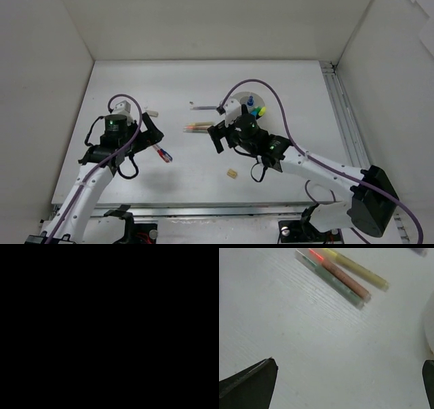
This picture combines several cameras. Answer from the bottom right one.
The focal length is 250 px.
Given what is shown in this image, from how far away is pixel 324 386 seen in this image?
305 mm

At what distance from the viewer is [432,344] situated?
27.5 cm

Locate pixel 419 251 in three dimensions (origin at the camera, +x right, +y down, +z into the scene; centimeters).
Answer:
(13.2, -11.0, 34.2)

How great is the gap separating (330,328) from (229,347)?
129 millimetres

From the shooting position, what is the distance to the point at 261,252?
354 millimetres

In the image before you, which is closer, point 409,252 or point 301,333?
point 301,333

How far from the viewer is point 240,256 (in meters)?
0.354

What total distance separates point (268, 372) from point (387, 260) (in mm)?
264

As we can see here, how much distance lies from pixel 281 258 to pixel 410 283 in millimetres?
183

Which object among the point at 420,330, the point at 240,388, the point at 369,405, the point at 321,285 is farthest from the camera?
the point at 321,285

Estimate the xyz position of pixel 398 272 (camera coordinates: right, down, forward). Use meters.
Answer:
(0.100, -0.079, 0.339)

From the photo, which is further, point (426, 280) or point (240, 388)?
point (426, 280)

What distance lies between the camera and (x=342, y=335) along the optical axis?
0.320 metres

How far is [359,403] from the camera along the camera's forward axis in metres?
0.298

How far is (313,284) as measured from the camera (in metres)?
0.339

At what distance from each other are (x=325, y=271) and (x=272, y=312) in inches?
3.50

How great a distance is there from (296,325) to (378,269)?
5.40 inches

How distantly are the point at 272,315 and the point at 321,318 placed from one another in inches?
2.52

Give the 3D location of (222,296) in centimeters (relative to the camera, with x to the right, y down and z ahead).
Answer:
(-13.7, -4.3, 34.0)

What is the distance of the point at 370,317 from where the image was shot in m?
0.325

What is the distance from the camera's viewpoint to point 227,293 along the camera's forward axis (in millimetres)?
341

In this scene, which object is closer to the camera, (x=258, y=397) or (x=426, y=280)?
(x=258, y=397)

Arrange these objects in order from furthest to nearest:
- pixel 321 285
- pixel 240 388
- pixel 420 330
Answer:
pixel 321 285
pixel 420 330
pixel 240 388
